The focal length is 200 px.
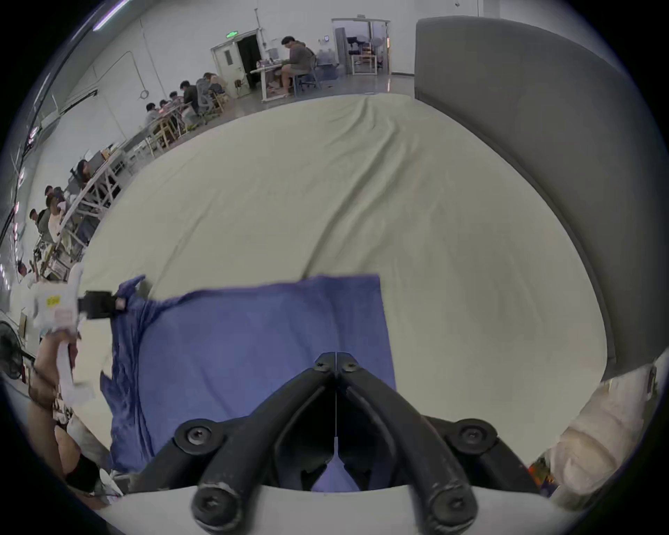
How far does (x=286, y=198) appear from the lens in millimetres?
361

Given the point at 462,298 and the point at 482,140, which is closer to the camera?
the point at 462,298

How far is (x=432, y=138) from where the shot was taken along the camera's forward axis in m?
0.458

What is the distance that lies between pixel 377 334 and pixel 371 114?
2.430 ft

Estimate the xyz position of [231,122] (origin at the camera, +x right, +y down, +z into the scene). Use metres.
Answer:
(-0.564, -0.799, 0.796)

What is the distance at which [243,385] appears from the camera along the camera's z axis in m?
0.200

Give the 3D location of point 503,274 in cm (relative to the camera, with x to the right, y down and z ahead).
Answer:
(26.5, 1.0, 23.8)

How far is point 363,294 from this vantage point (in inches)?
9.85

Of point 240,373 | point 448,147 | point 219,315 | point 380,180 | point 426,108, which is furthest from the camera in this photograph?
point 426,108

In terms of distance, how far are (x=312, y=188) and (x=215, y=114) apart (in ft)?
15.851

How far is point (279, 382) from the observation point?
0.201 m

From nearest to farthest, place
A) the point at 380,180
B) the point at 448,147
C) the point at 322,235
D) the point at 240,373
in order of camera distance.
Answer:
the point at 240,373
the point at 322,235
the point at 380,180
the point at 448,147

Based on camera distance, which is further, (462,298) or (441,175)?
(441,175)

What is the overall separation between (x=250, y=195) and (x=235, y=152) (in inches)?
12.11

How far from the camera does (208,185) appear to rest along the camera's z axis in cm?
44.0

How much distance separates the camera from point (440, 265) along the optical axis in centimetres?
25.9

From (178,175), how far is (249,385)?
75.4cm

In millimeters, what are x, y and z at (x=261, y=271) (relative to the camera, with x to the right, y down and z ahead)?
(-108, 6, 283)

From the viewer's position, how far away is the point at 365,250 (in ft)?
0.930

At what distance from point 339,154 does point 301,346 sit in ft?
1.396

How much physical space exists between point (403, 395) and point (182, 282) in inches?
15.22

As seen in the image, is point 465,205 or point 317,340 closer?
point 317,340

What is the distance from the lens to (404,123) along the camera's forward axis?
0.524 m
